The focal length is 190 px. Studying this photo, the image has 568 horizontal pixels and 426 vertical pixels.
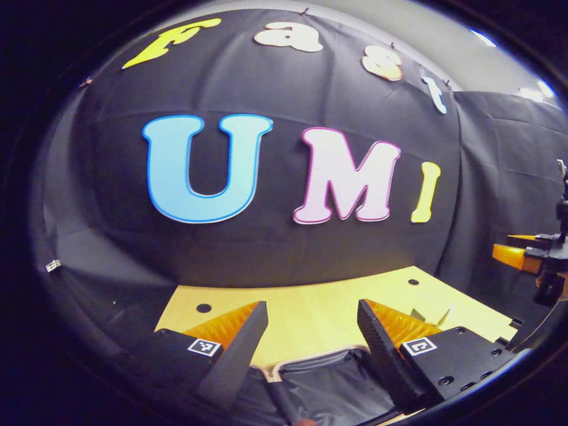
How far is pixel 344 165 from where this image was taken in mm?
522

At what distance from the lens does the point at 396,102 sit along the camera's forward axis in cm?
50.3

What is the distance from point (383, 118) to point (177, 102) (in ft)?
2.124

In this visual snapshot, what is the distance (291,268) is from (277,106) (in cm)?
56.6

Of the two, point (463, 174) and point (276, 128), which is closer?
point (276, 128)

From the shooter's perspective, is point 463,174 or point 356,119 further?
point 463,174

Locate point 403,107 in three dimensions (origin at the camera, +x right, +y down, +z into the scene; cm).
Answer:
(43.5, -46.9, 51.2)

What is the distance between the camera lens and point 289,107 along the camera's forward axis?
453 mm

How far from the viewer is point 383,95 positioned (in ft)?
1.598

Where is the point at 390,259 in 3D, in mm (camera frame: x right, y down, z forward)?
(432, 219, 669)

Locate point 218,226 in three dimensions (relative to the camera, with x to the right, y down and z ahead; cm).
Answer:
(-18.9, 4.2, 51.6)

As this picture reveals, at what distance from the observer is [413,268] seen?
74.3 cm

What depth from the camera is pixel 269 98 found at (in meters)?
0.435

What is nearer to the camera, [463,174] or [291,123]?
[291,123]

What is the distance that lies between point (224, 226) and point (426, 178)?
0.788 metres

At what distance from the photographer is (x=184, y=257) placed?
1.734ft

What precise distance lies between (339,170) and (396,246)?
0.433 meters

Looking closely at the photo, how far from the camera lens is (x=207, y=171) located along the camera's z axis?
0.456 metres

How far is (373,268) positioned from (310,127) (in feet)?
2.043

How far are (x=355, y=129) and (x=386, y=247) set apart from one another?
1.647 feet

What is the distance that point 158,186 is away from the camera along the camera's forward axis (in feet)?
1.417
